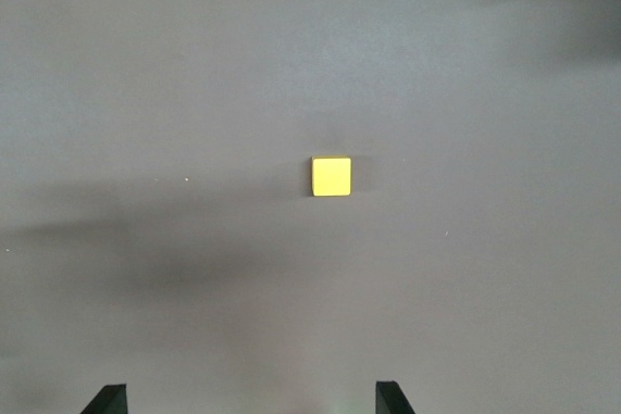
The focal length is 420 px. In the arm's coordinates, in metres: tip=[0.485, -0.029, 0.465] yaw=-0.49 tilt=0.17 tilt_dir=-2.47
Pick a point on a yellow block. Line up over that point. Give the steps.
Yellow block: pixel (332, 171)
Going straight down, the gripper lands at: (290, 193)
Error right in the image ~ 0.058 m
Error up in the image ~ 0.036 m
Image right, in the arm's axes = (cos(yaw), sin(yaw)) = (cos(-0.49), sin(-0.49)) = (0.882, -0.471)
Image up, in the arm's axes = (-sin(yaw), cos(yaw)) = (0.471, 0.882)
Move = error right * image right + error up * image up = 0.058 * (0.882, -0.471) + 0.036 * (0.471, 0.882) = (0.068, 0.004) m
Goal = tip + move = (0.485, -0.029) + (0.068, 0.004) = (0.553, -0.025) m
Length of the move = sqrt(0.068**2 + 0.004**2) = 0.068 m
Already lined up (within 0.02 m)? 0.068 >= 0.02, so no
